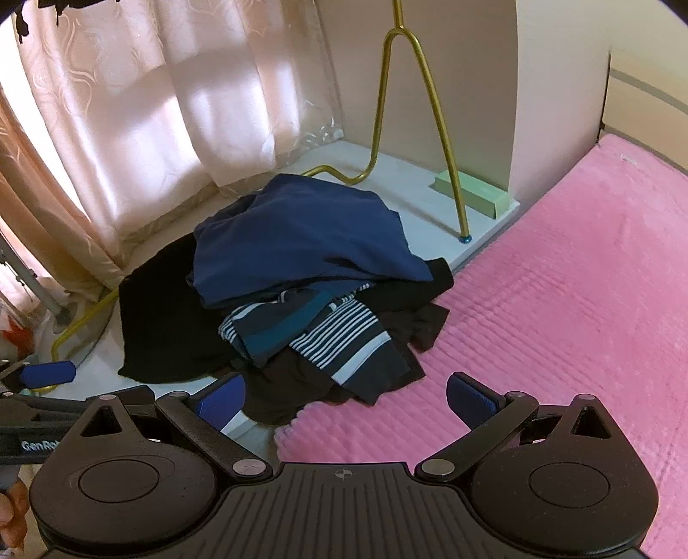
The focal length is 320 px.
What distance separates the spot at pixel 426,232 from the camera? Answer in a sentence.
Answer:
From the lens, the spot at pixel 426,232 is about 29.2 in away.
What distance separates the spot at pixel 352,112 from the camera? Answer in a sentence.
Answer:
From the lens, the spot at pixel 352,112 is about 43.5 in away.
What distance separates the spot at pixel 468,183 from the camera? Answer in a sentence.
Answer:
From the lens, the spot at pixel 468,183 is about 30.8 in away.
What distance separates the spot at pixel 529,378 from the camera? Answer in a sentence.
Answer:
From the lens, the spot at pixel 529,378 is about 17.4 in away.
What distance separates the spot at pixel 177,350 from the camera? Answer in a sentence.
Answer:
From the lens, the spot at pixel 177,350 is about 23.0 in away.
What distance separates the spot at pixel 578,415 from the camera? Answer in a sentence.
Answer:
From the lens, the spot at pixel 578,415 is about 2.7 in away.
